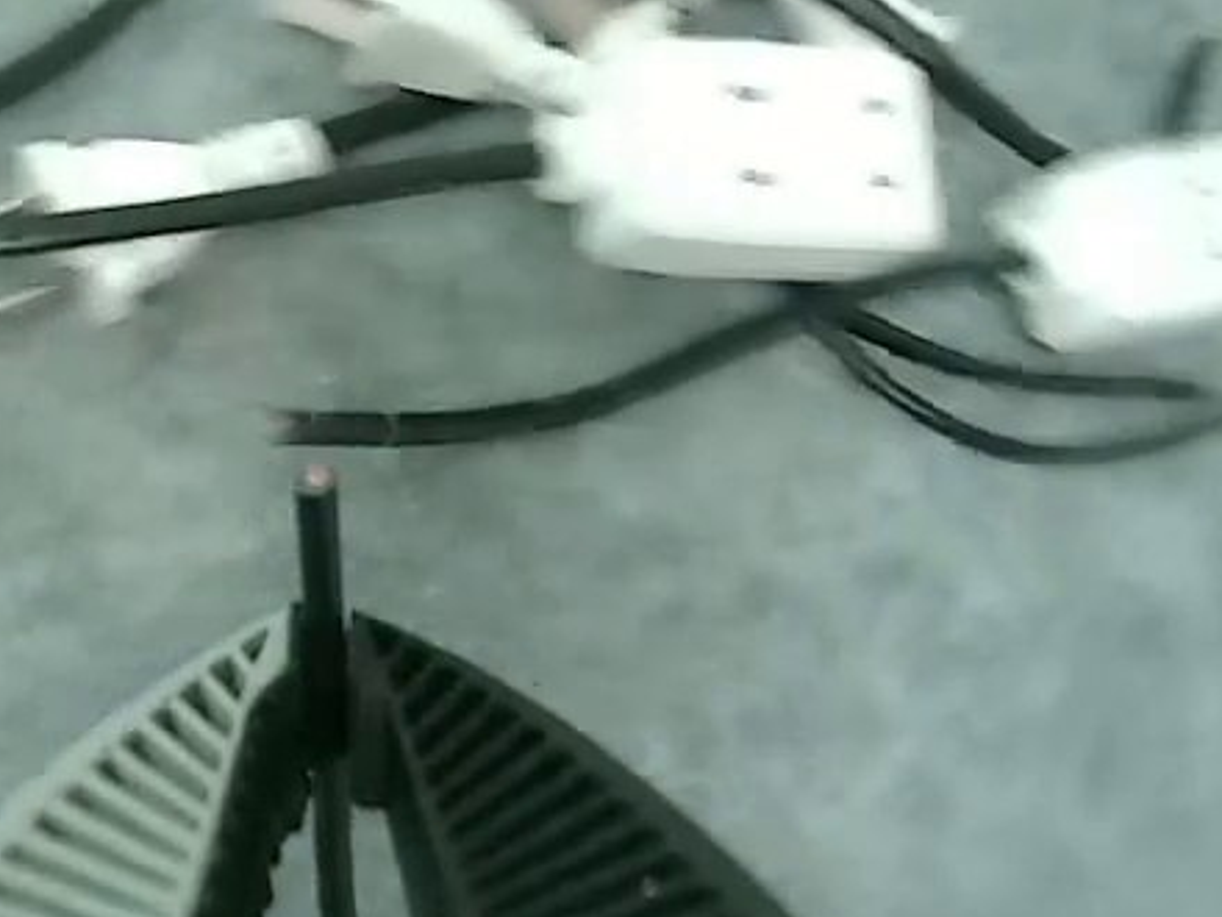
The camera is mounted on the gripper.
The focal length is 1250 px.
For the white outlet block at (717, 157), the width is 3.2 centimeters.
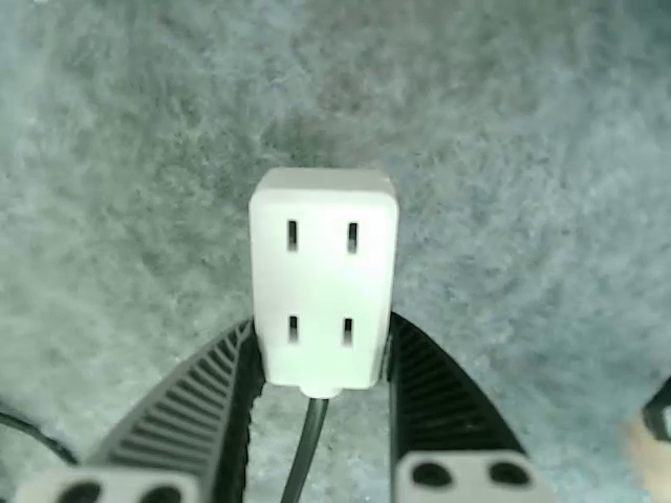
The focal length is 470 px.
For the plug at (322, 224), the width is 3.2 centimeters.
